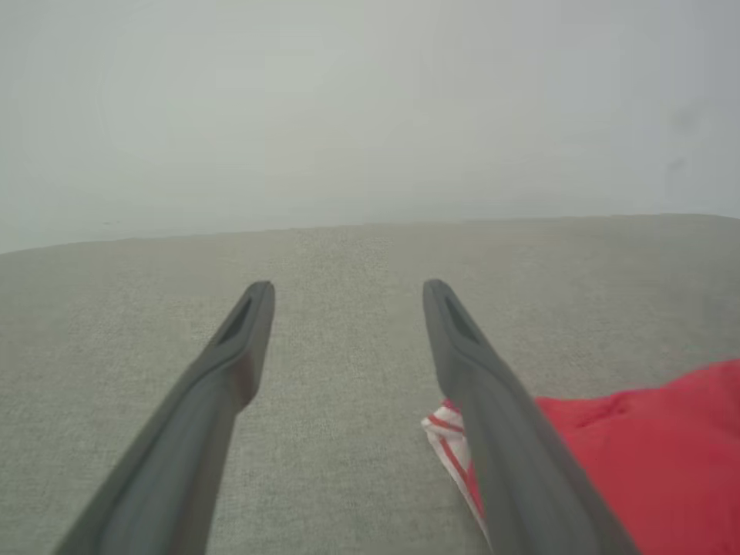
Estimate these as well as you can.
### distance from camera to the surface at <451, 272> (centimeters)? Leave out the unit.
36.1

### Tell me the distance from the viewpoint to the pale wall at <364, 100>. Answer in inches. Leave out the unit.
22.1

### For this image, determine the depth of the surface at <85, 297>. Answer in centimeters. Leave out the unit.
31.4

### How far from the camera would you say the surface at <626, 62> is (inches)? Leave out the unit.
23.8

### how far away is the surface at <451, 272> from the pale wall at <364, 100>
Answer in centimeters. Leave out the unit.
34.2

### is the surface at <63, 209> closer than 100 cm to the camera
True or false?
True.

